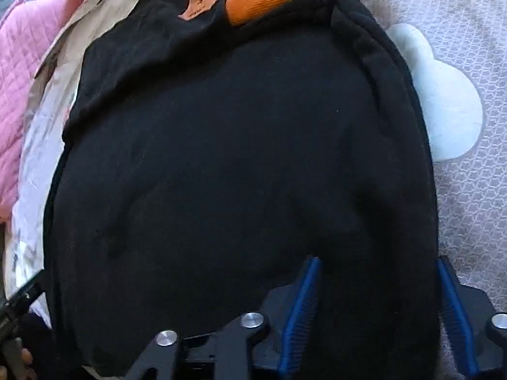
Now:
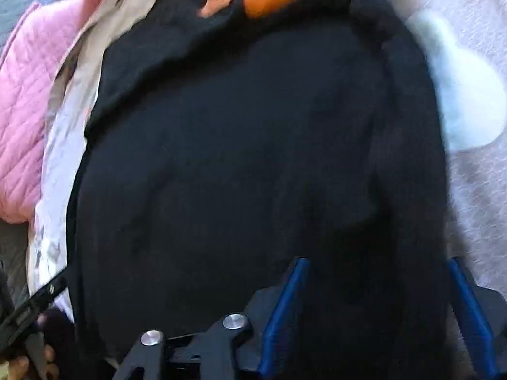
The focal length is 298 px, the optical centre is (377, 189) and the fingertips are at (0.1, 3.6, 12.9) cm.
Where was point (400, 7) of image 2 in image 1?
[380, 18]
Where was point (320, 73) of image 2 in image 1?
[299, 84]
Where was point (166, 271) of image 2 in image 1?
[146, 275]
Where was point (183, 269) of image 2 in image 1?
[163, 274]
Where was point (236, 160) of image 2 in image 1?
[216, 168]
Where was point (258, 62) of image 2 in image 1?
[238, 70]
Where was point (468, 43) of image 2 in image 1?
[444, 56]
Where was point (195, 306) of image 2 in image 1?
[175, 310]
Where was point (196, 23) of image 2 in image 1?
[177, 27]
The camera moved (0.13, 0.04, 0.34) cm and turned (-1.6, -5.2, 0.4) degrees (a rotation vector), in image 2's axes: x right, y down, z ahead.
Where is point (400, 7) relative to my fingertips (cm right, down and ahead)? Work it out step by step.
In image 1: (380, 18)
Lens distortion: too large to triangulate
Estimated depth ~ 15.3 cm
Right of the camera ~ 1.4 cm
Down from the camera ~ -10.9 cm
From the fingertips = (right, down, depth) - fingertips = (1.4, -10.9, 15.3) - (0.1, 3.6, 12.9) = (1.3, -14.5, 2.4) cm
Between the fingers? no
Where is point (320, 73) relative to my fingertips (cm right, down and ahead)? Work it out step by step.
In image 1: (299, 84)
Lens distortion: small
Without the rotation = (299, 84) rotated by (1.6, 5.2, -0.4) degrees = (326, 77)
Shift in x = 326 - 320 = 6 px, too small to triangulate
Estimated depth ~ 15.0 cm
Right of the camera ~ -3.1 cm
Down from the camera ~ -6.3 cm
From the fingertips = (right, down, depth) - fingertips = (-3.1, -6.3, 15.0) - (0.1, 3.6, 12.9) = (-3.2, -9.9, 2.1) cm
Between the fingers? no
